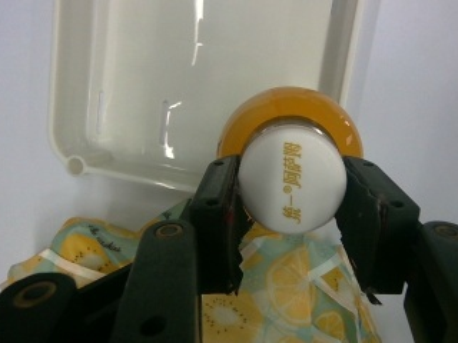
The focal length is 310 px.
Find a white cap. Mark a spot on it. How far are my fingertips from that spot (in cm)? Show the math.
Where the fingertips would meet: pixel (290, 189), depth ≈ 11.2 cm
White cap: pixel (292, 172), depth ≈ 9.0 cm
Forward = object depth - fingertip depth = 9.0 - 11.2 = -2.2 cm
Right of the fingertips ≈ -0.1 cm
Down from the fingertips ≈ -0.6 cm
Distance = √(forward² + right² + down²) = √((-2.2)² + (-0.1)² + (-0.6)²) = 2.3 cm
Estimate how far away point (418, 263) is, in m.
0.07
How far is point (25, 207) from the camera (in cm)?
27.6
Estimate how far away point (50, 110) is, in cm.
22.0
